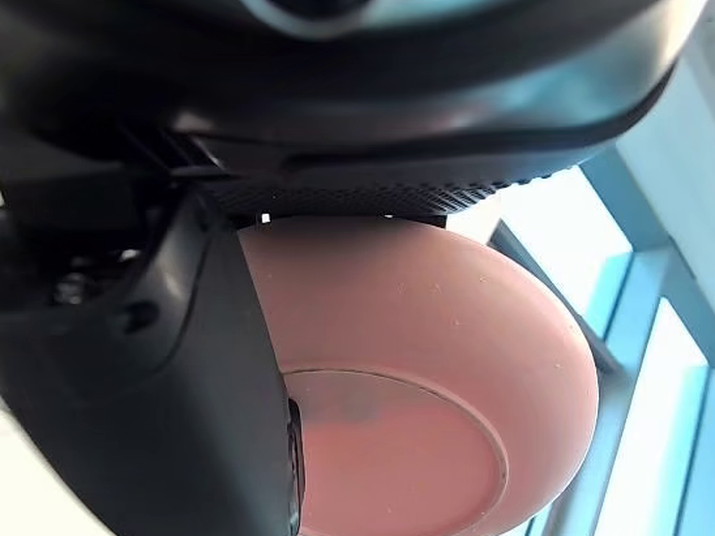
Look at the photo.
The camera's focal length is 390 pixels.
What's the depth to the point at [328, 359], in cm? 9.5 cm
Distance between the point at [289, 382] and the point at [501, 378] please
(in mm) 55 mm
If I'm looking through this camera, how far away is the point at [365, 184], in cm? 6.2 cm
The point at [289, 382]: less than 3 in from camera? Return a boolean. false
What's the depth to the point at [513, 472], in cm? 11.1 cm
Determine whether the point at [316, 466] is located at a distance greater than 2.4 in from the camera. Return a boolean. true
